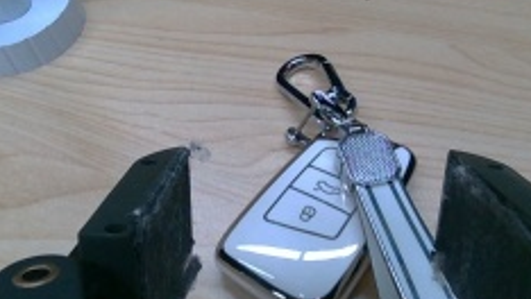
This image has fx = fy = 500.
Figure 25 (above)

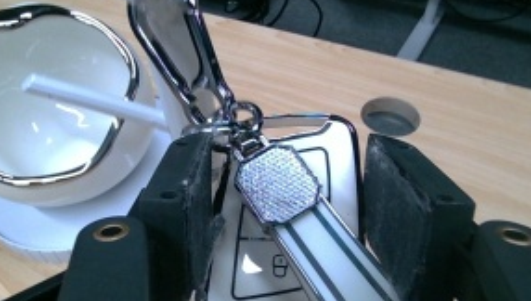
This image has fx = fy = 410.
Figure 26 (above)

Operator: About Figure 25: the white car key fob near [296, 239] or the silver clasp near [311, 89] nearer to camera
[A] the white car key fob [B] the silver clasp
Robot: [A]
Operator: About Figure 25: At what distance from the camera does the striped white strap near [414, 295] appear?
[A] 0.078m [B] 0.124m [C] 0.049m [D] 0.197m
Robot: [B]
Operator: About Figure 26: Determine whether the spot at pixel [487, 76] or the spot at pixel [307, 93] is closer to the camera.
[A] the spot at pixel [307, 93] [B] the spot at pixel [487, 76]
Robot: [A]
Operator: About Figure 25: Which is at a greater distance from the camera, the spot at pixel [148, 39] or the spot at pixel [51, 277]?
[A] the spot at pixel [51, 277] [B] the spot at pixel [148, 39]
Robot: [B]
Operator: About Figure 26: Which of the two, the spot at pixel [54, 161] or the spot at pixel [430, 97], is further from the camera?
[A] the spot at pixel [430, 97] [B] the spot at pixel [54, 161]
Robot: [A]
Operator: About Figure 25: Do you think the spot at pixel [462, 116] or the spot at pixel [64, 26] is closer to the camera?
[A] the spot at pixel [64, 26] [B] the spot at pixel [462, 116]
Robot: [B]
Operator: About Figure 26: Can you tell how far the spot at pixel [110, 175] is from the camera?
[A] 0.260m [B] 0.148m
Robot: [A]
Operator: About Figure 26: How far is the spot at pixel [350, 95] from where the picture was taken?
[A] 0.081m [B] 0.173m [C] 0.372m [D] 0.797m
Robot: [C]
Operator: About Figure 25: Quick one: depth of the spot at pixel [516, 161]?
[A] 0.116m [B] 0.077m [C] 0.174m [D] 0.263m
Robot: [C]
